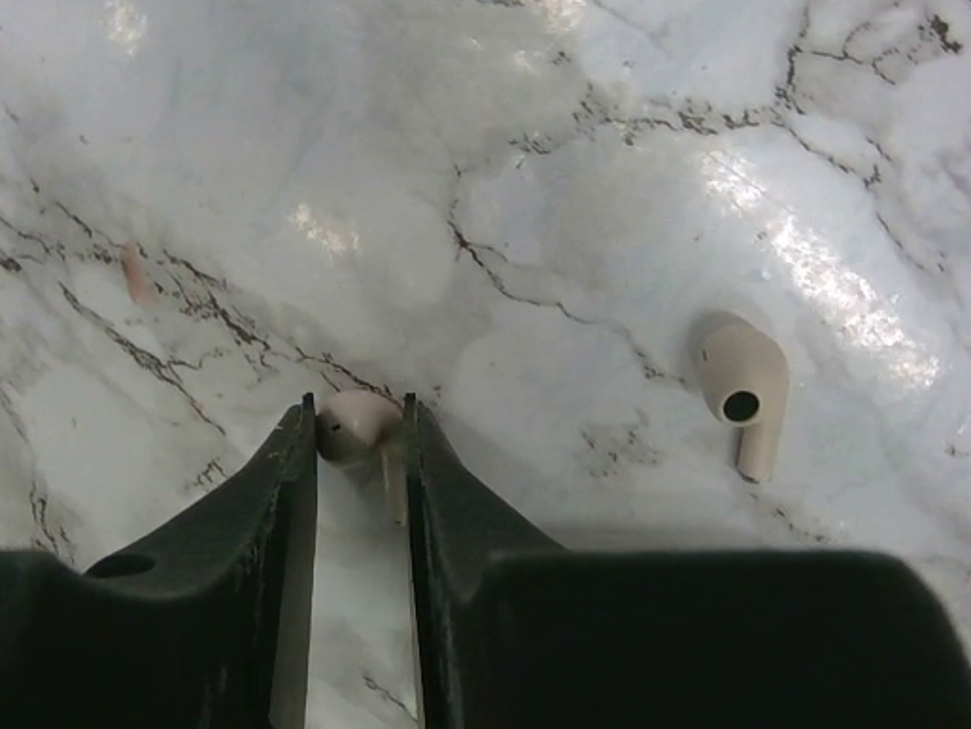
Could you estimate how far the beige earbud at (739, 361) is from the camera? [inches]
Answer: 5.1
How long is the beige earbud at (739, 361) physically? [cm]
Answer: 2.6
